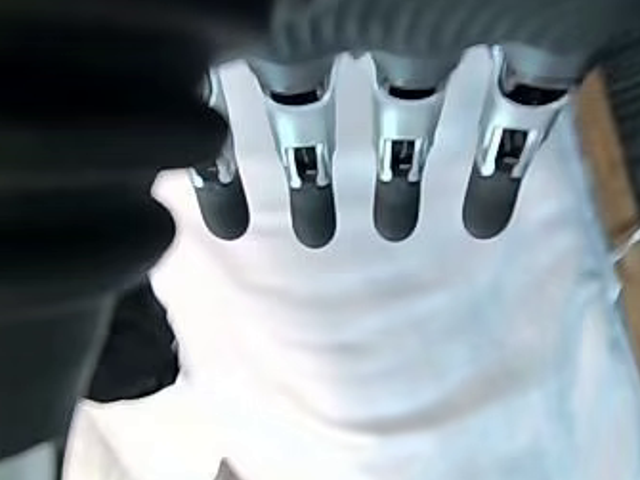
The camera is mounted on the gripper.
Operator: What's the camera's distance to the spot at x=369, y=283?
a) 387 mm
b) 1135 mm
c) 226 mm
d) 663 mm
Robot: a) 387 mm
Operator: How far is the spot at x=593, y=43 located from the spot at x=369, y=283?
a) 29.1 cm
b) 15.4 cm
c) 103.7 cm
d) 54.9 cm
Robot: a) 29.1 cm
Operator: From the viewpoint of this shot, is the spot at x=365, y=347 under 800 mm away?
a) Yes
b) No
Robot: a) Yes
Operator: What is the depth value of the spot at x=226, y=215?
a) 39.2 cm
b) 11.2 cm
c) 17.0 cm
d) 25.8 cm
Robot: c) 17.0 cm
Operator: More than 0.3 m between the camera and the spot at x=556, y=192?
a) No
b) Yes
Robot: b) Yes
